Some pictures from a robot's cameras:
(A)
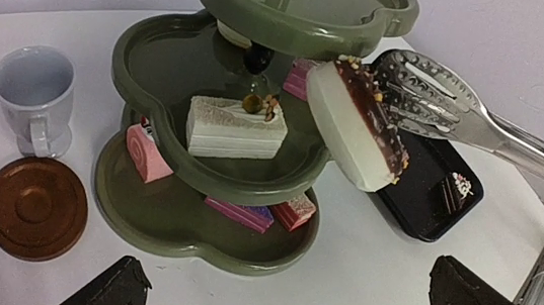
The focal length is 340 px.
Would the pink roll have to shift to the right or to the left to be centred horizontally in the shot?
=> Right.
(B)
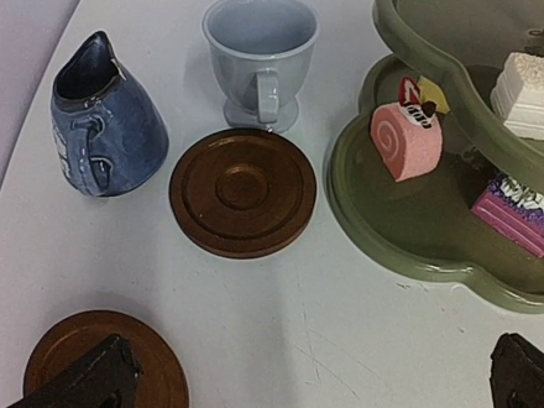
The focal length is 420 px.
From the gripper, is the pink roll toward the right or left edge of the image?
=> Right.
